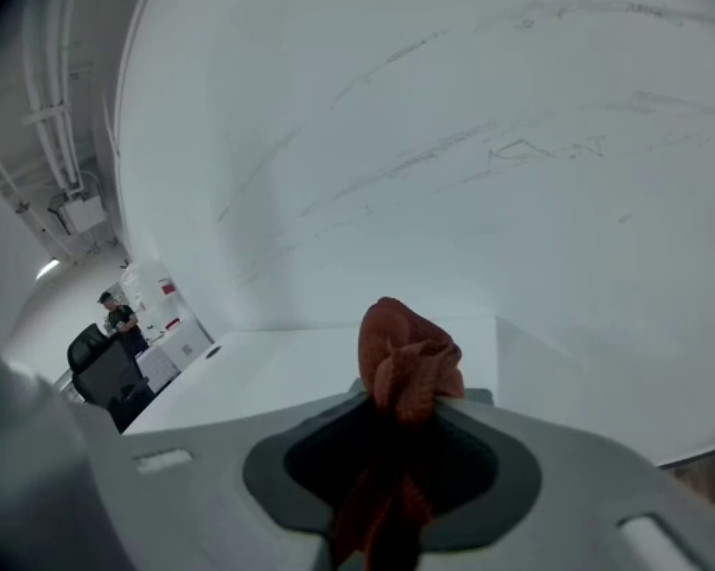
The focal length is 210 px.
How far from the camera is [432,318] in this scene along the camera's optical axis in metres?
0.284

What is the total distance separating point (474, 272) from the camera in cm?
22.2

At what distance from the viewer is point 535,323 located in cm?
20.4

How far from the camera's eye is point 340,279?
0.343 m

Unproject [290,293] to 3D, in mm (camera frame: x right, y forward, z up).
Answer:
(-143, 444, -16)

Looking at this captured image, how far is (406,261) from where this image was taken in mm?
264

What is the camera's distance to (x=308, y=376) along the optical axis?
30.9 cm

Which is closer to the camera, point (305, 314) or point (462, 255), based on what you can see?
point (462, 255)

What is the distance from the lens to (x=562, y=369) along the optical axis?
20.5 cm

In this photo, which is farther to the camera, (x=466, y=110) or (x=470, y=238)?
(x=470, y=238)

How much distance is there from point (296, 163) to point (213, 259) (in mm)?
482

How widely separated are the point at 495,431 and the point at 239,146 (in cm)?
47.8

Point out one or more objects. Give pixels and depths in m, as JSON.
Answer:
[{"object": "cloth", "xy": [407, 351], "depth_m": 0.098}]

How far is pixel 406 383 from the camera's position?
0.091 metres

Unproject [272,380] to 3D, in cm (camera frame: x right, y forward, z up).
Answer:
(-15.4, 34.5, -16.7)

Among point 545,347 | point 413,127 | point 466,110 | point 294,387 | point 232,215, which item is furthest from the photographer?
point 232,215

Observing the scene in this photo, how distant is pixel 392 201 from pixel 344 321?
23.4cm

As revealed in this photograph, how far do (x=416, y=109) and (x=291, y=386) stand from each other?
0.394 meters
